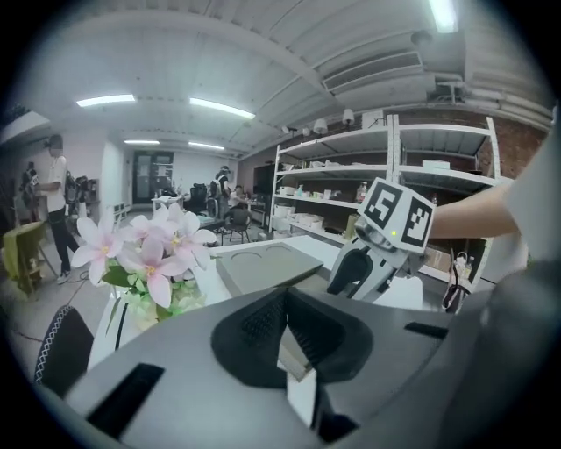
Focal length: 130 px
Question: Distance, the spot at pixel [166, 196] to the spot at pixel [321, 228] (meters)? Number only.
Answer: 3.43

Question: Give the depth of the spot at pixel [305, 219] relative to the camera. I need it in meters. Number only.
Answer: 2.00

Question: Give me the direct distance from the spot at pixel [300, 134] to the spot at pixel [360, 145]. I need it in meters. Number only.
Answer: 1.84

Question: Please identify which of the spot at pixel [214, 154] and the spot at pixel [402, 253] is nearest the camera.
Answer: spot at pixel [402, 253]

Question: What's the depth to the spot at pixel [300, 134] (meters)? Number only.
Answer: 2.84

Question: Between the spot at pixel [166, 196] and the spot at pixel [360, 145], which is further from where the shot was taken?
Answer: spot at pixel [166, 196]

